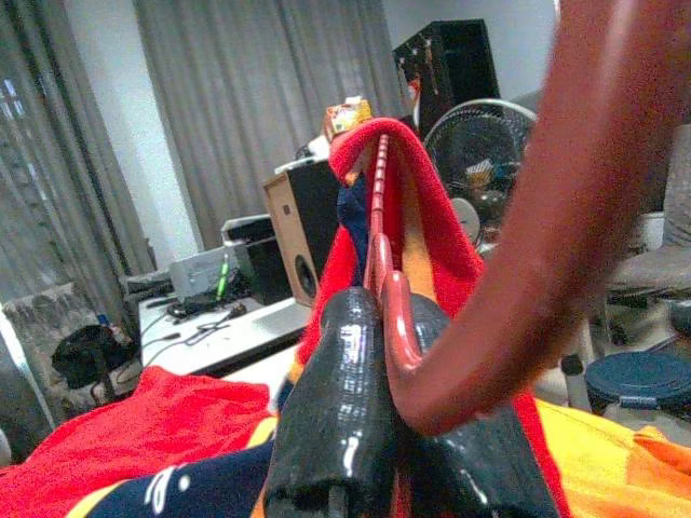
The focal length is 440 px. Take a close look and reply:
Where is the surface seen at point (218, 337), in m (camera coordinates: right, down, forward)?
(-0.321, 0.195, 1.078)

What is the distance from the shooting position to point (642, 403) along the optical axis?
3.550 feet

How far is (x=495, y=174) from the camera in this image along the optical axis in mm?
883

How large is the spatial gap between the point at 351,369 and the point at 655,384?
1360 mm

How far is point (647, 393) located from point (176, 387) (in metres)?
1.151

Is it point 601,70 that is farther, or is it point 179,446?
point 179,446

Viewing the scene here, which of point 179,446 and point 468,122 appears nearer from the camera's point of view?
point 179,446

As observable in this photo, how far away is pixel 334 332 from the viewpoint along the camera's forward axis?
0.073 metres

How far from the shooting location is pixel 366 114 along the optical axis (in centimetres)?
108.8

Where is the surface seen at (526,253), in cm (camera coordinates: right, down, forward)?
(2.0, -0.1, 4.9)

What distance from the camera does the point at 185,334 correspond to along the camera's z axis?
1202 mm

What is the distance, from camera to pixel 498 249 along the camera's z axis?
2.06 inches

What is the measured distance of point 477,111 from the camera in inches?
33.65

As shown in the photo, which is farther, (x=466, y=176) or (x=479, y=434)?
(x=466, y=176)

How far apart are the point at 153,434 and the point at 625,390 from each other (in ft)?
3.864

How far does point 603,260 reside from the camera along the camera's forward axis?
47 millimetres
